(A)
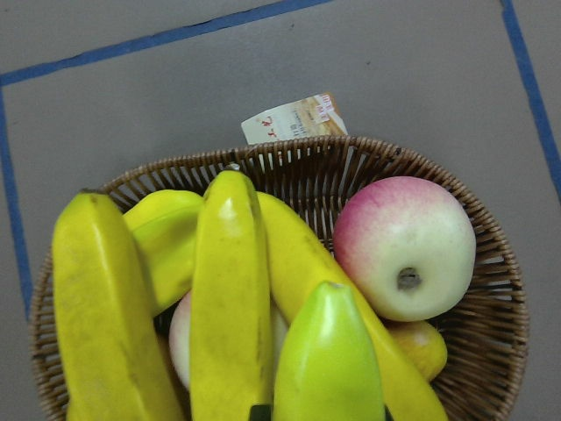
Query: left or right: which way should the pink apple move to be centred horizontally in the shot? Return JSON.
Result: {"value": "left"}
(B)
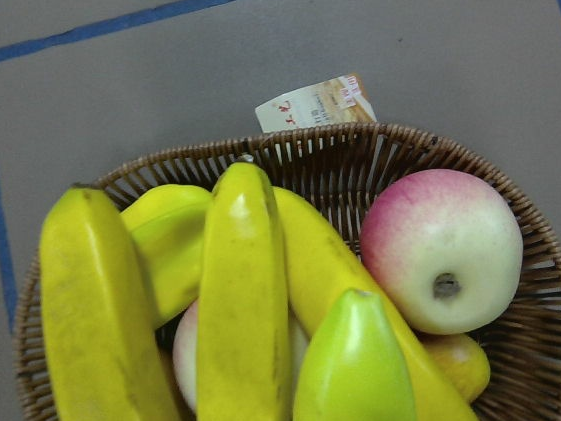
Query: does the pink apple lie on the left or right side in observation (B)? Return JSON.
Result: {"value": "right"}
